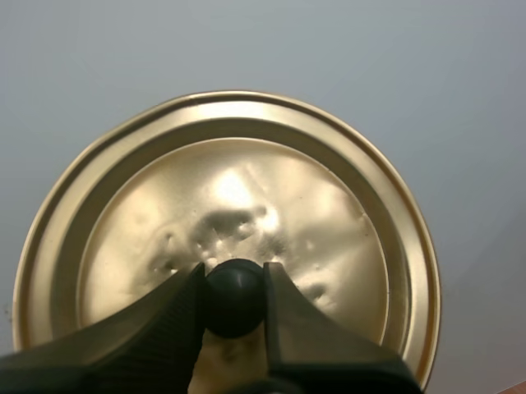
**which is nearer, pixel x=461, y=253 or pixel x=321, y=76**
Pixel x=321, y=76 is closest.

**Pixel x=425, y=118 is less than 5 inches from camera, true? (yes/no)**
no

**Depth estimate for pixel x=17, y=18, please. Use inches. A rough figure will do.**
Looks like 10 inches.

**Which one is closer up, pixel x=464, y=235 or pixel x=432, y=43?**
Going with pixel x=432, y=43.

**What's the depth of pixel x=444, y=133 in this frame, in inches? A rough figure will do.**
About 12 inches.

